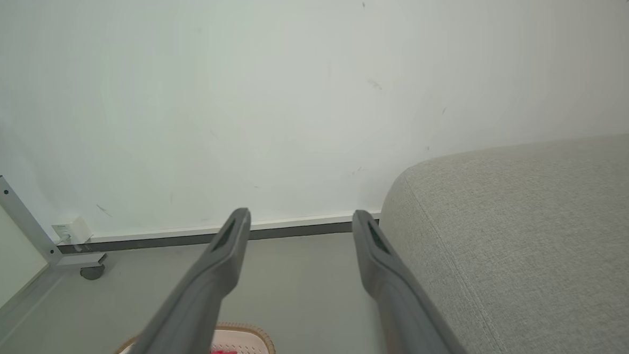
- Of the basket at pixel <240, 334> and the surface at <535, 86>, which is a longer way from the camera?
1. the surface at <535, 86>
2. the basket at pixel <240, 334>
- 1
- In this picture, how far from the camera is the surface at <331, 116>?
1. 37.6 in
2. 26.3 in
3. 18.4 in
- 2
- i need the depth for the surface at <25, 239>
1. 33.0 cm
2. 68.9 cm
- 2
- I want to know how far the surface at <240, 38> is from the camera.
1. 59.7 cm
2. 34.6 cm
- 1
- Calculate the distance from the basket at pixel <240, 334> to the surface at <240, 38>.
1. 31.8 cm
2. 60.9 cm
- 2
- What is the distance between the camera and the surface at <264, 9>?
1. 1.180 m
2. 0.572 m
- 2
